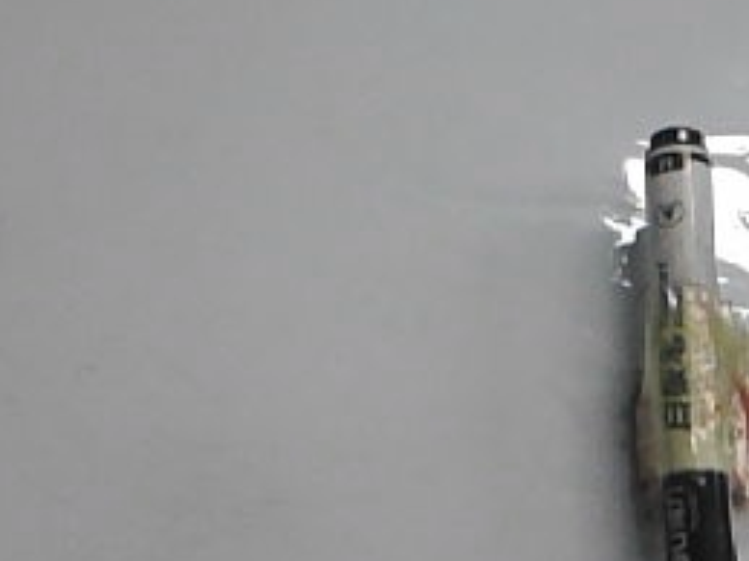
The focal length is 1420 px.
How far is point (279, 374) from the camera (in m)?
0.32
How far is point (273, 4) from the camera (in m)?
0.36
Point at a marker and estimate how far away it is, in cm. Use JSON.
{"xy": [686, 374], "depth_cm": 29.9}
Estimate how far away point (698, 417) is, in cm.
29.5
